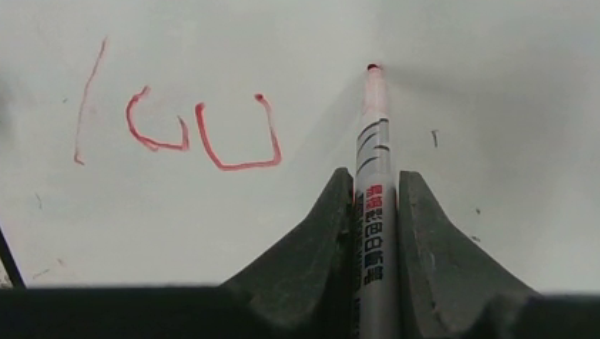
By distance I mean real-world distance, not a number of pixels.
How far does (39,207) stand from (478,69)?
187 mm

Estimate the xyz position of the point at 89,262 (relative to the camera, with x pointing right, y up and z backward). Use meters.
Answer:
(-0.090, -0.040, -0.286)

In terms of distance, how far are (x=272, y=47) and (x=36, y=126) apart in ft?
0.329

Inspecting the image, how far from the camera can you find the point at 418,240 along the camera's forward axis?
0.100 metres

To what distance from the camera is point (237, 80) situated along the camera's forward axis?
21.4cm

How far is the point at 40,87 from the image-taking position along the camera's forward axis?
233 millimetres

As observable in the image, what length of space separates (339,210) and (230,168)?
0.127 metres

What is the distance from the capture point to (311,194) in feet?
0.780

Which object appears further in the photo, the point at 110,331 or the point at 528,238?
the point at 528,238

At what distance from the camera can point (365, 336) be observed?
0.308 feet

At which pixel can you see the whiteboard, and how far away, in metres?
(586, 47), 0.179 metres

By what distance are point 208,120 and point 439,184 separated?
8.7 centimetres

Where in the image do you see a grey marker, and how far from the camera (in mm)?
(372, 147), 157 mm

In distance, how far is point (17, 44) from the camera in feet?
0.731

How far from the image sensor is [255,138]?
22.7cm

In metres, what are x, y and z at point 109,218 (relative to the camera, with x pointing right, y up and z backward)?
(-0.077, -0.019, -0.267)

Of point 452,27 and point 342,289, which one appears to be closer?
point 342,289

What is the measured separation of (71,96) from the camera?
23.2 centimetres

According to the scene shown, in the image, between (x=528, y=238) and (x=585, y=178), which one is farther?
(x=528, y=238)
